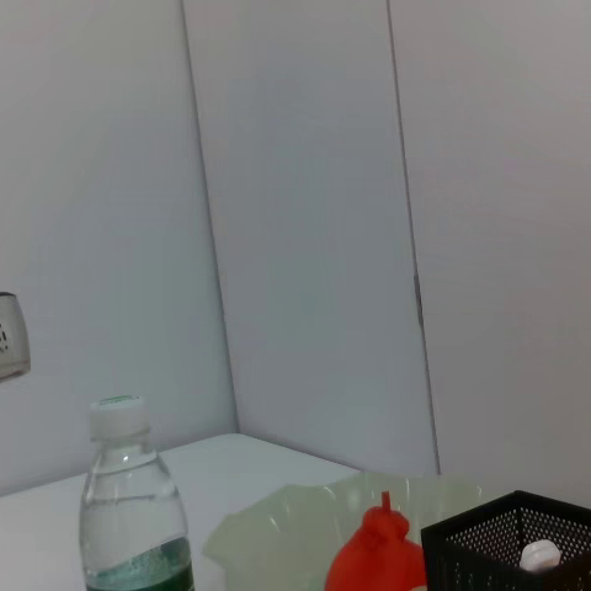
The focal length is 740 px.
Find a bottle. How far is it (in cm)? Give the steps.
Position in the image: (131, 505)
Edge pixels: (80, 501), (178, 491)
Span in the image = sqrt((178 - 80)^2 + (501 - 491)^2) = 99 px
Physical span ≈ 5.4 cm
Depth = focal length * physical span / span in the image = 740 * 5.4 / 99 = 40.4 cm
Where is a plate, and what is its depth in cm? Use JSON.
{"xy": [280, 530], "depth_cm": 57.0}
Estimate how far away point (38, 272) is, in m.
0.89
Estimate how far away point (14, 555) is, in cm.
67.9
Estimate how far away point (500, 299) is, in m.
0.61
